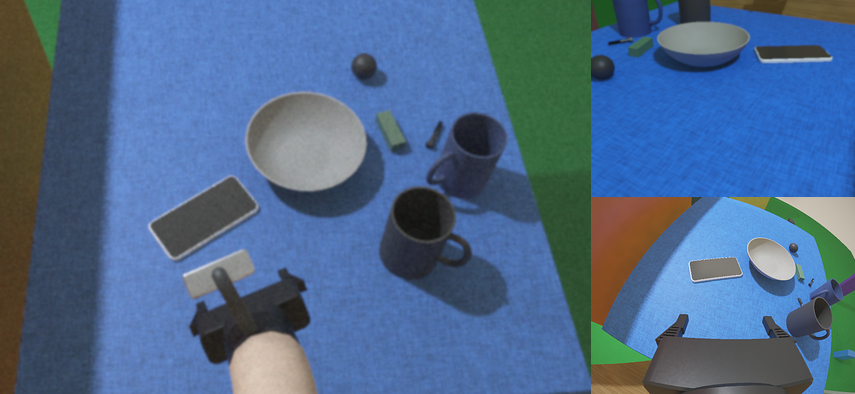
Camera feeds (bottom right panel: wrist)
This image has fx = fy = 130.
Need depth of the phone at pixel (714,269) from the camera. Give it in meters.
0.363 m

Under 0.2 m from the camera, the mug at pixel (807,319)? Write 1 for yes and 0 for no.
0

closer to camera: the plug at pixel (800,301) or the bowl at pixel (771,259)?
the plug

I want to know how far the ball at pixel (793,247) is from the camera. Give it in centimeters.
46.5 cm

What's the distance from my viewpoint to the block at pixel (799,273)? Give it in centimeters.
41.9 cm

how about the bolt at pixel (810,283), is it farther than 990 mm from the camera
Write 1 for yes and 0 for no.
0

